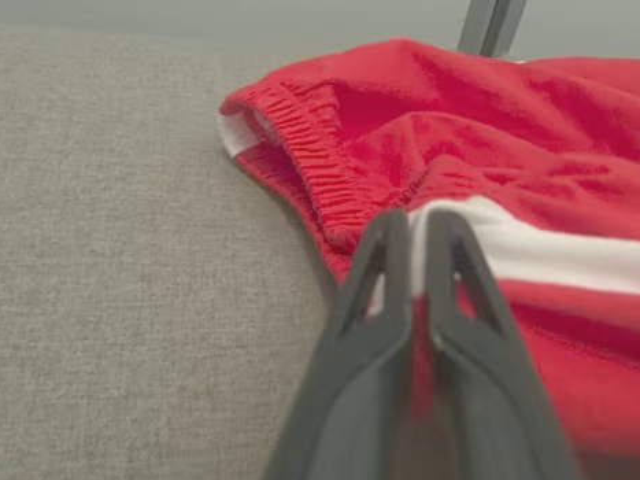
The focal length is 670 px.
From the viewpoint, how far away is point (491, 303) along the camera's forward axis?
8.3 centimetres

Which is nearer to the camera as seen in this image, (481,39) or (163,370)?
(163,370)

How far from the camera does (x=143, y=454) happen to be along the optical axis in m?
0.171

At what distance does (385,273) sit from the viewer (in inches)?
3.65

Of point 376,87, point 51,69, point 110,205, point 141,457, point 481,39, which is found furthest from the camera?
point 481,39

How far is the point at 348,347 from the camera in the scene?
81 mm

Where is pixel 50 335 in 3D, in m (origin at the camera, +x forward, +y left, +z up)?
(0.194, 0.070, -0.025)

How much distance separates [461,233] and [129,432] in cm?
11.2

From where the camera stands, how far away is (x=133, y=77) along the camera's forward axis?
0.314 meters

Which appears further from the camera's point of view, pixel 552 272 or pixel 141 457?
pixel 141 457

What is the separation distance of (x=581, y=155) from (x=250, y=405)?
0.157m

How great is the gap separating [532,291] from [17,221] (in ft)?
0.571

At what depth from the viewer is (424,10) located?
662 mm

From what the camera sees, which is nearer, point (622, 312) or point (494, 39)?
point (622, 312)

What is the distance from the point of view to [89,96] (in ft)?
0.961

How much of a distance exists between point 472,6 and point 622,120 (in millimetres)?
436

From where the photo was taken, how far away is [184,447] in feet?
0.568

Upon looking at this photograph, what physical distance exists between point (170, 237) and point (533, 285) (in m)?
0.145

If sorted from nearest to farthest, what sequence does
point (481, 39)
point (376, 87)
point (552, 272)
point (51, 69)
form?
point (552, 272)
point (376, 87)
point (51, 69)
point (481, 39)

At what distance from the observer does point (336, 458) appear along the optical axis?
0.068 meters

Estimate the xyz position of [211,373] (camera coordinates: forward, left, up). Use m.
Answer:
(0.189, 0.027, -0.035)

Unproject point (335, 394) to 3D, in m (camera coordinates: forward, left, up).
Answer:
(0.074, -0.002, -0.016)

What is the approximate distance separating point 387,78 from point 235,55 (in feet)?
0.378
